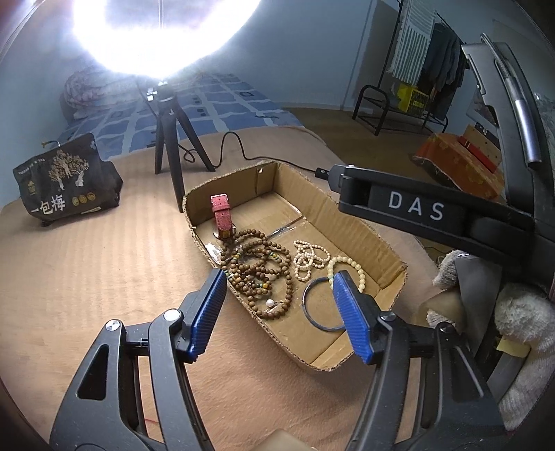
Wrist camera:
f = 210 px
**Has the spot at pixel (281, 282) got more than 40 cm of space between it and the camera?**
nope

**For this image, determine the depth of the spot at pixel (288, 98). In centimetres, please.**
164.5 cm

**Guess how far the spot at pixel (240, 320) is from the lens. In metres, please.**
0.222 m

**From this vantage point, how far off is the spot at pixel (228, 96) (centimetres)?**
80.3 cm

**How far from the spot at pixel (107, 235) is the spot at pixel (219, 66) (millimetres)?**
1463 mm

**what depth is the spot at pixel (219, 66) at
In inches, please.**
47.3 in

